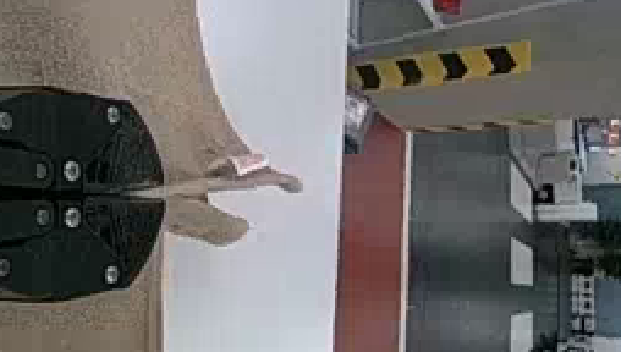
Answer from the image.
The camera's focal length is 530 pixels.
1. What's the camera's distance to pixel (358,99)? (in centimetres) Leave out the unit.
221.1
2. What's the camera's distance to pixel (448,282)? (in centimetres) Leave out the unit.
383.7
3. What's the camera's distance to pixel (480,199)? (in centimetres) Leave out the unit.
481.0
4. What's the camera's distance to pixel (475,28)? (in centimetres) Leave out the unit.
210.3
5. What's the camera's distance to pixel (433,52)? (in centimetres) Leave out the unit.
216.8
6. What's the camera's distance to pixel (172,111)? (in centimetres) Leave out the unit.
32.1
